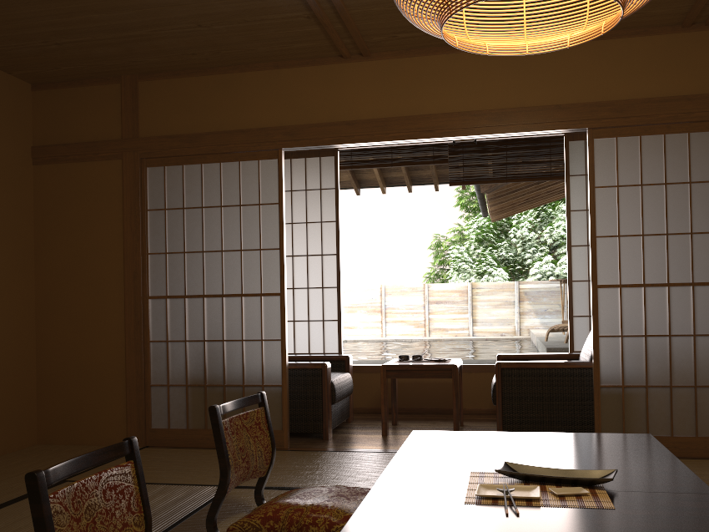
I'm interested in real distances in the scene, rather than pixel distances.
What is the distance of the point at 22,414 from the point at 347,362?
2.35 metres

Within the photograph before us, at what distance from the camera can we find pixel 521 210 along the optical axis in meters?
10.8

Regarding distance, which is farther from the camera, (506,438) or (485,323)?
(485,323)

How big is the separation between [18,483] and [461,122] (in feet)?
10.7

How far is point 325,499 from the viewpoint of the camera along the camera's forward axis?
2832 millimetres

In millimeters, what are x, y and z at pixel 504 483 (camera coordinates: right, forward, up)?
(462, 2256, -668)

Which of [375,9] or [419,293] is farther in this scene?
[419,293]

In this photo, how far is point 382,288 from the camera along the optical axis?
12.5m

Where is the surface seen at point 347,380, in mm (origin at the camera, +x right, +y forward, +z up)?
(-53, 5531, -860)

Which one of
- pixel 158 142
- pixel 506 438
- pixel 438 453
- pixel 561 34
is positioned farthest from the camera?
pixel 158 142

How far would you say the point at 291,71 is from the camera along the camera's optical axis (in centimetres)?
482

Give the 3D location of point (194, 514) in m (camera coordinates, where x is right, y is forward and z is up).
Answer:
(-0.71, 3.24, -1.11)

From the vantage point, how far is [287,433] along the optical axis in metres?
4.72

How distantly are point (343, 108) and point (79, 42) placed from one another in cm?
162

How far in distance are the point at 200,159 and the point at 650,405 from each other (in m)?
5.13

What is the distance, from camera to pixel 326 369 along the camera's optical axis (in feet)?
16.5

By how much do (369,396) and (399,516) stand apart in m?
4.41

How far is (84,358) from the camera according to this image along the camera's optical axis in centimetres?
502

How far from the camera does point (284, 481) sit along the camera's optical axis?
3.84 metres

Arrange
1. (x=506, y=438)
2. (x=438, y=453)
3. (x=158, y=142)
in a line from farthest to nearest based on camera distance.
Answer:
(x=158, y=142)
(x=506, y=438)
(x=438, y=453)

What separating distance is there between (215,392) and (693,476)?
241 inches

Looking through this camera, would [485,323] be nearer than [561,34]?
No

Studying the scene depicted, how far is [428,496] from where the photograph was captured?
2.12 meters
